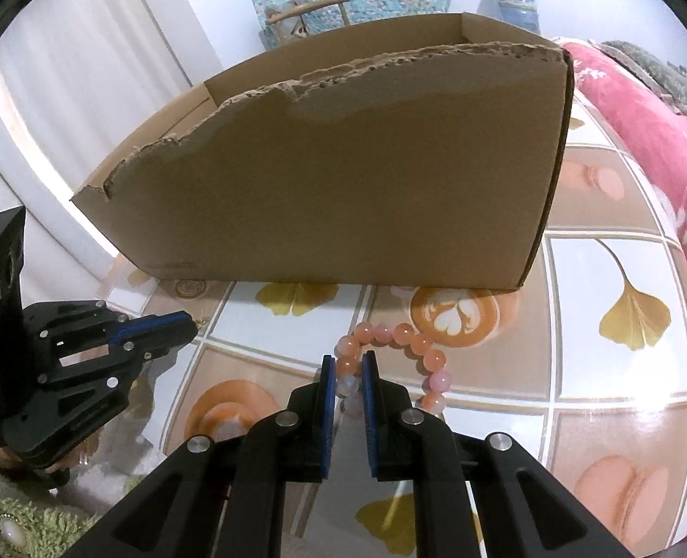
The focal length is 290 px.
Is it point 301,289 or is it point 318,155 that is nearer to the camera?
point 318,155

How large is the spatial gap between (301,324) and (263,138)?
96mm

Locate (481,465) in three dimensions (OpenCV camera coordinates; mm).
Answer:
(38, 50, 60)

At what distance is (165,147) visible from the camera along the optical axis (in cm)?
9.1

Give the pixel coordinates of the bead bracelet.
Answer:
[398,339]

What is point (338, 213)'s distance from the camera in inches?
4.34

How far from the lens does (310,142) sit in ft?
0.276

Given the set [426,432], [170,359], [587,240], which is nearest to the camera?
[426,432]

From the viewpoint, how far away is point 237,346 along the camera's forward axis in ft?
0.502

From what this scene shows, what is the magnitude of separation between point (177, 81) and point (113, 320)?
169.4cm

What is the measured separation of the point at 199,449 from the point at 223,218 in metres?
0.102

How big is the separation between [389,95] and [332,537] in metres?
0.156

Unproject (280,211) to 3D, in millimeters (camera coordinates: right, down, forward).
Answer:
(-26, -28, 116)

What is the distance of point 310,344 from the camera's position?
0.463ft

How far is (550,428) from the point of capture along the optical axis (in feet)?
0.272

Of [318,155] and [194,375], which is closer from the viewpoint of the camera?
[318,155]

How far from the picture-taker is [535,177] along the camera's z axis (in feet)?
0.239

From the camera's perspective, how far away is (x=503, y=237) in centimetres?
9.9
